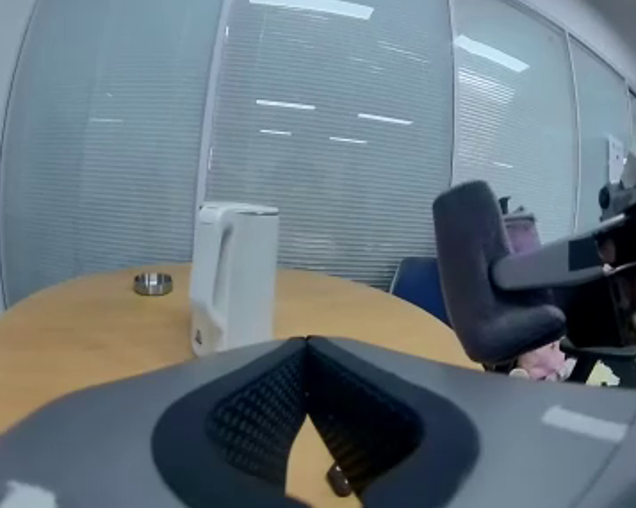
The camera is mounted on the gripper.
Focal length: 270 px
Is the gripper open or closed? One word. Closed
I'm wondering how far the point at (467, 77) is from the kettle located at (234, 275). 144.8 cm
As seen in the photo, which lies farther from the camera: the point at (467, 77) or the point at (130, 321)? the point at (467, 77)
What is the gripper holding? The gripper doesn't appear to be holding anything.
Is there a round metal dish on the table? Yes, a small silver one.
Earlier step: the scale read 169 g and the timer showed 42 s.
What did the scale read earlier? 169 g
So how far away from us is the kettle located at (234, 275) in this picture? 37.9 cm
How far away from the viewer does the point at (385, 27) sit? 96.1 cm
